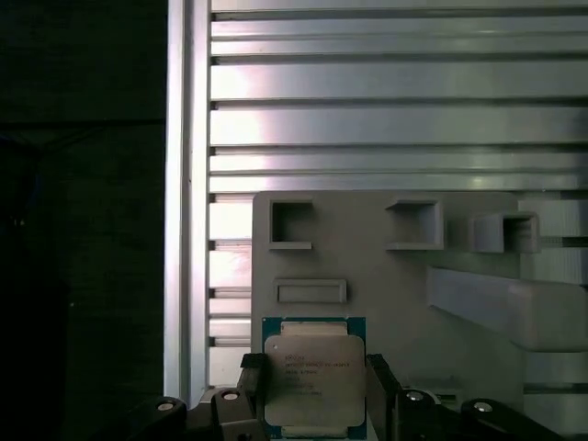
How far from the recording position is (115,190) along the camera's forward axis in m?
1.151

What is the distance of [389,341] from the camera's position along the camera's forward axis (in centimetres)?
29.1

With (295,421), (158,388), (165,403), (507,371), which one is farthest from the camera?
(158,388)

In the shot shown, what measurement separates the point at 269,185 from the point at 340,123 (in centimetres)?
8.0

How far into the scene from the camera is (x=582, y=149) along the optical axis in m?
0.305

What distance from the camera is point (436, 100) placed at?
0.310 metres

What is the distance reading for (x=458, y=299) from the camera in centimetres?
24.0

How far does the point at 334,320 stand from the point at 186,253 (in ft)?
0.588

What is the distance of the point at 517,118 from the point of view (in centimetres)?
30.7

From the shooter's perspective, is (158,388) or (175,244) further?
(158,388)

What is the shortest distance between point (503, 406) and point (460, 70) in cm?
28.8

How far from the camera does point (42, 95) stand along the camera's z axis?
1178mm

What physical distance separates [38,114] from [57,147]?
20.5 cm

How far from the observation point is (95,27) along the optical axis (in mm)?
1185

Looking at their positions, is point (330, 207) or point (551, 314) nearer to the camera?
point (551, 314)

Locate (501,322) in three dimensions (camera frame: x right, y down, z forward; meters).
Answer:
(0.102, 0.048, 0.176)

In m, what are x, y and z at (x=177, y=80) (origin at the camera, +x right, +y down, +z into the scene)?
(-0.098, -0.124, 0.312)
